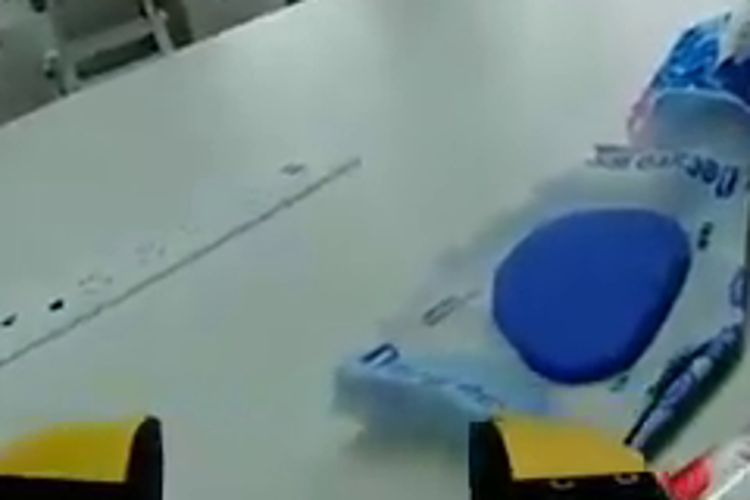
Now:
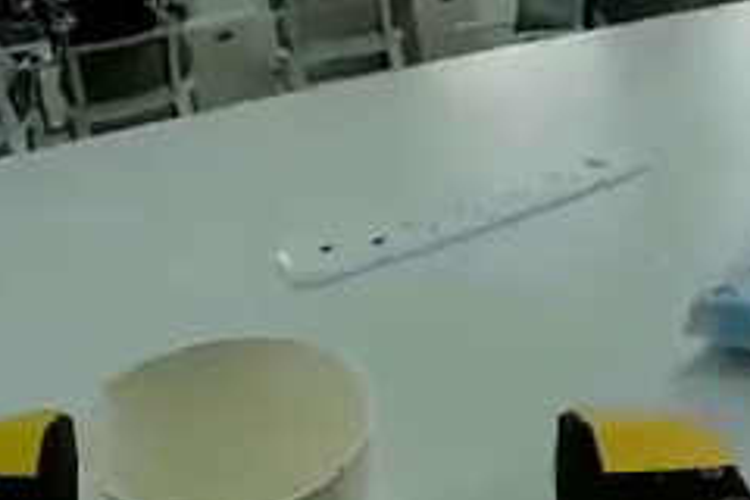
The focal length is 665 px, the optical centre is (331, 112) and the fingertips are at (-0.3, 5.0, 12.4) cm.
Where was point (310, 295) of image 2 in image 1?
out of view
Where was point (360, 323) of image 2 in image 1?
[36, 405]
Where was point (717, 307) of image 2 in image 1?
[366, 383]
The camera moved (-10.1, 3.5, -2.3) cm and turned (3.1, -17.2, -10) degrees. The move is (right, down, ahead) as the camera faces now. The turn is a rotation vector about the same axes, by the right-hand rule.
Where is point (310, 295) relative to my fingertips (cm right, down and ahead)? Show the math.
Same point in image 1: out of view, so can't triangulate
Depth ≈ 37.4 cm
Right of the camera ≈ -1.2 cm
Down from the camera ≈ 10.6 cm
Offset = (right, down, depth) - fingertips = (-1.2, 10.6, 37.4) - (-0.3, 5.0, 12.4) = (-0.9, 5.6, 25.0) cm
Between the fingers? no
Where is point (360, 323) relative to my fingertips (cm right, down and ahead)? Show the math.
Same point in image 1: (36, 405)
Lens distortion: too large to triangulate
Depth ≈ 33.5 cm
Right of the camera ≈ 1.6 cm
Down from the camera ≈ 11.0 cm
Offset = (right, down, depth) - fingertips = (1.6, 11.0, 33.5) - (-0.3, 5.0, 12.4) = (1.9, 6.0, 21.1) cm
Between the fingers? no
